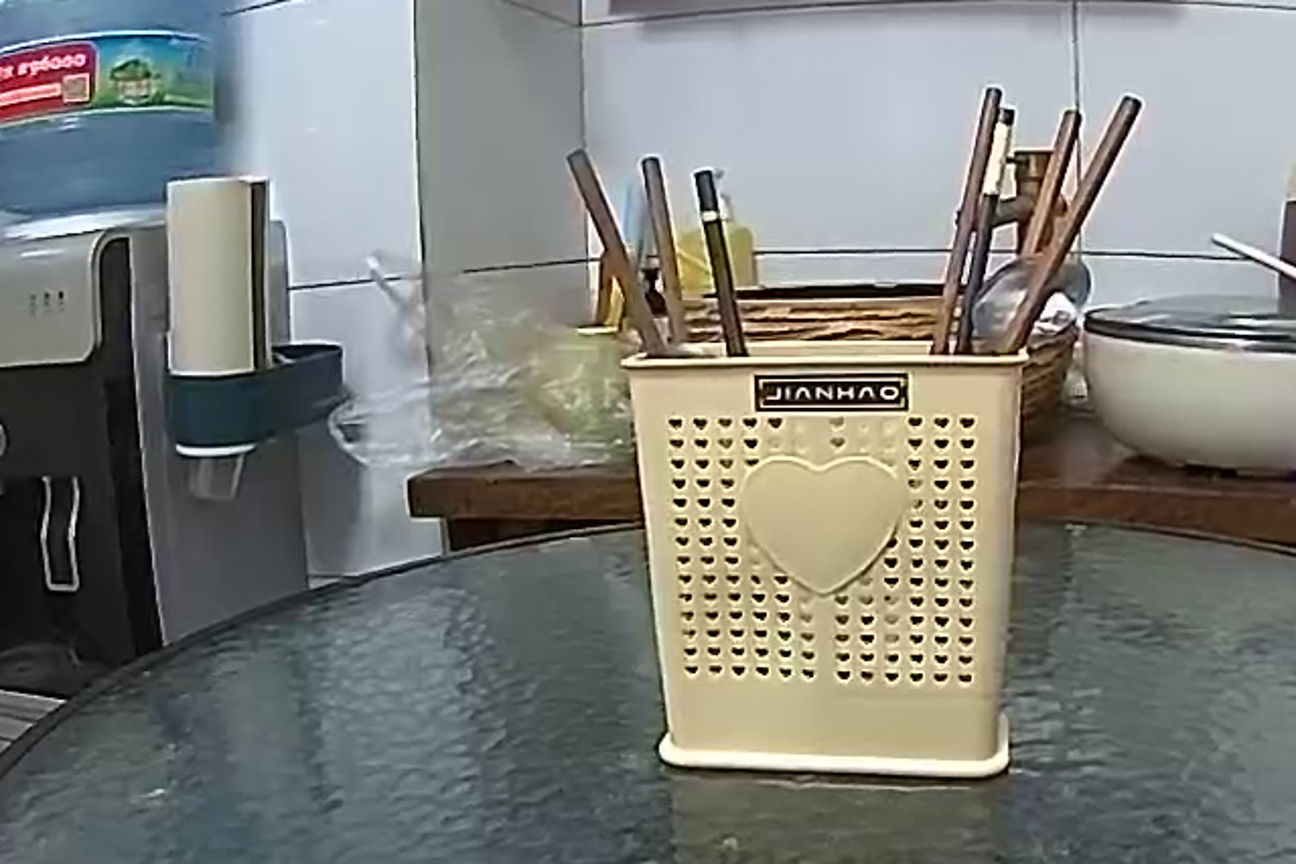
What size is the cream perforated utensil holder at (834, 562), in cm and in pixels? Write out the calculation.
Actual size ≈ 16.0 cm
Edges: (807, 770), (825, 344)
Size in the image = sqrt((825 - 807)^2 + (770 - 344)^2) = 426 px
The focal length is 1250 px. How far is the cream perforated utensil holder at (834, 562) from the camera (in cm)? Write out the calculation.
Depth = focal length * actual size / size in the image = 1250 * 16.0 / 426 = 46.9 cm
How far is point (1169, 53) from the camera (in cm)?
127.4
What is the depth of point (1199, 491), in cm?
96.7
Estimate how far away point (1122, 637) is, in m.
0.622
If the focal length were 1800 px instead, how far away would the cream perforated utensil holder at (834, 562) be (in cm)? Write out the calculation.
Depth = focal length * actual size / size in the image = 1800 * 16.0 / 426 = 67.6 cm
